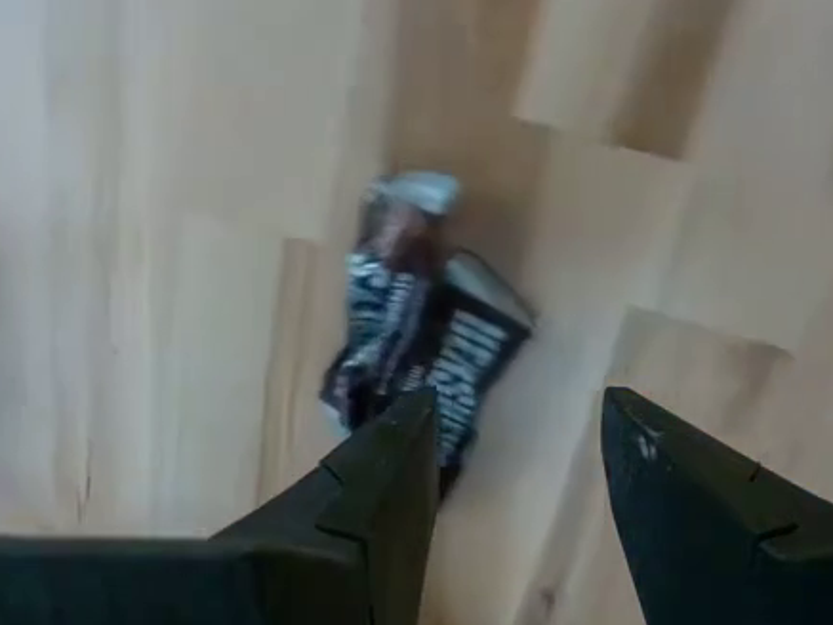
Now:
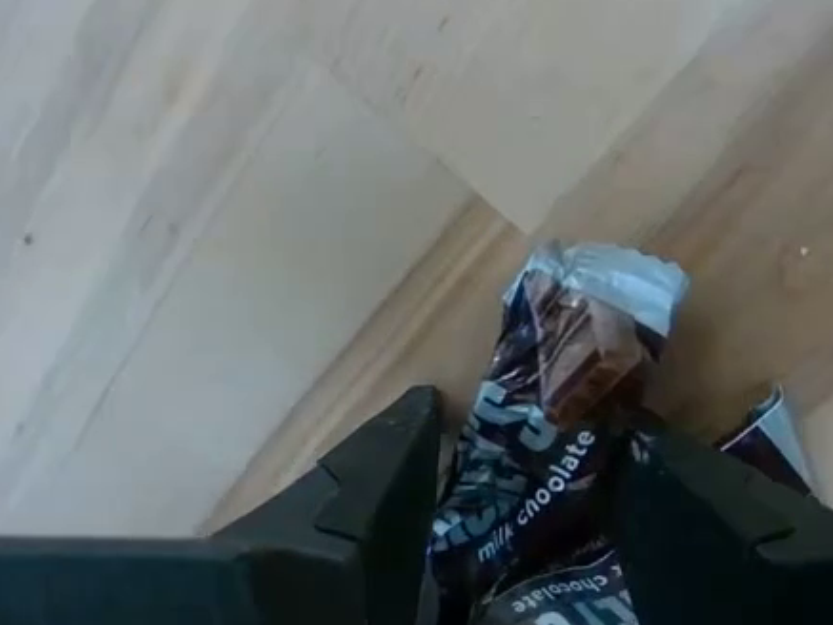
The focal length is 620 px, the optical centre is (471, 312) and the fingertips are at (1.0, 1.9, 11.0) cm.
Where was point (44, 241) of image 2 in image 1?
[122, 349]
